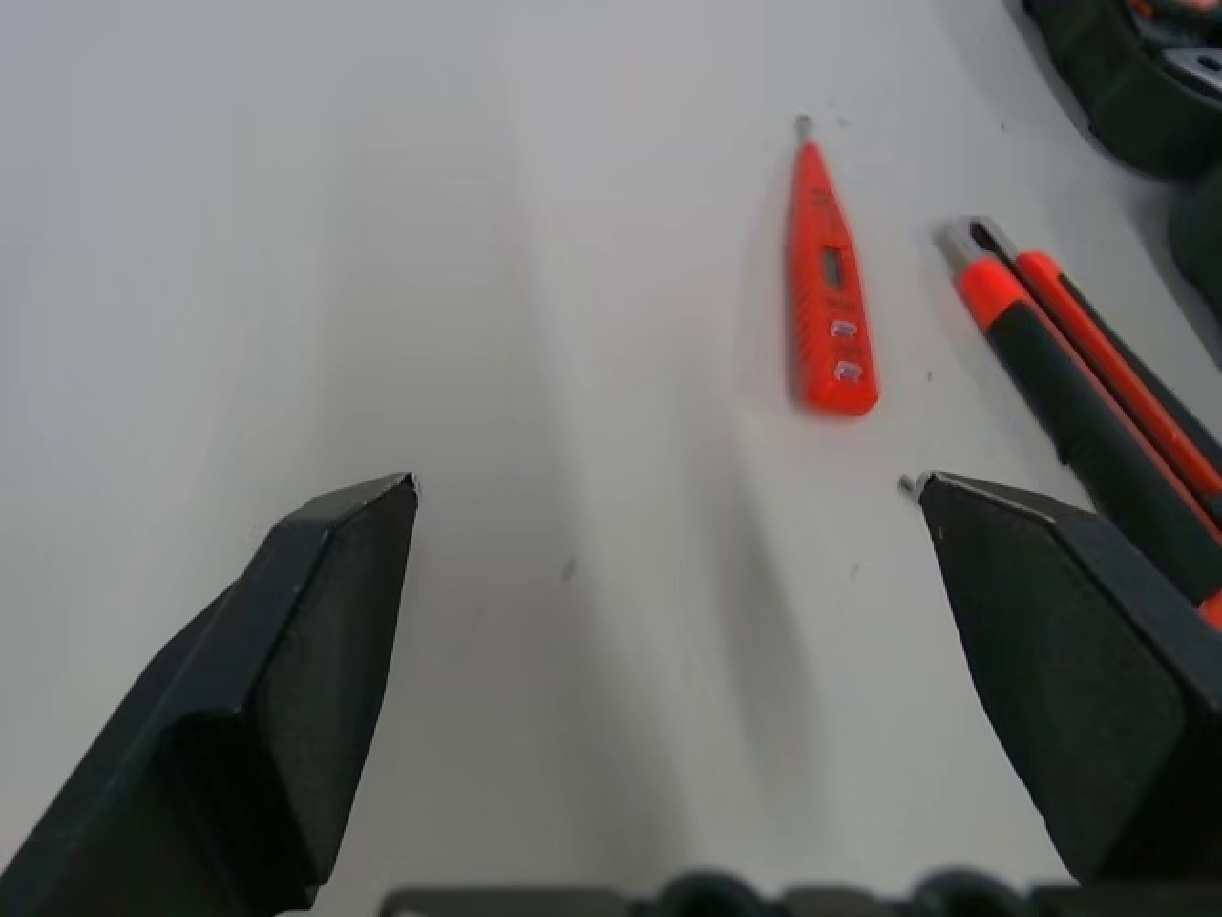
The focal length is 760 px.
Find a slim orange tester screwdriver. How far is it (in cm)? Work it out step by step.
Location: (833, 352)
Edge pixels: (791, 267), (856, 264)
Size in pixels = √((856 − 791)² + (267 − 264)²) = 65 px
Actual size ≈ 1.5 cm
Depth = focal length × actual size / size in pixels = 760 × 1.5 / 65 = 17.5 cm
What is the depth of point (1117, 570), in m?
0.068
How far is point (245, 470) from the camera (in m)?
0.131
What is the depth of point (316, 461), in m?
0.134
